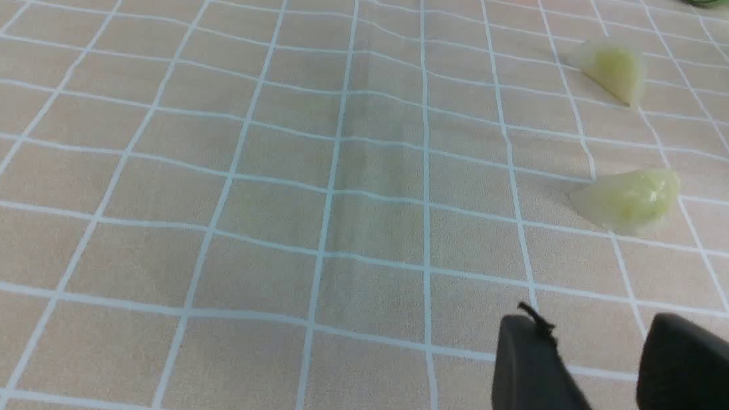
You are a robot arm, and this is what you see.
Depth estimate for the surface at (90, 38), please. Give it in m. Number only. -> 0.340
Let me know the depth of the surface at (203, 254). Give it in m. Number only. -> 0.249
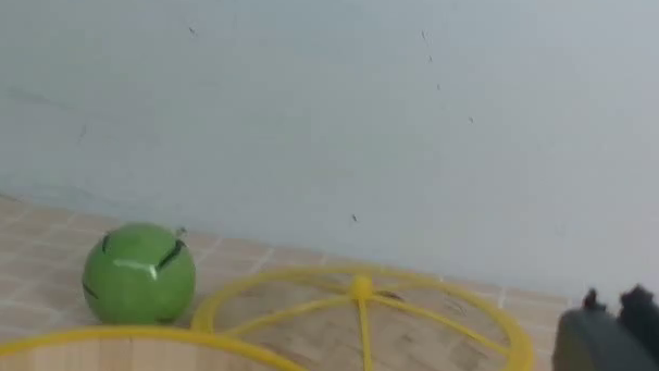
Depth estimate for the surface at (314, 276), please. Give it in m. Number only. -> 0.723
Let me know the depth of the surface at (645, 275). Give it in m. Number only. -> 0.747
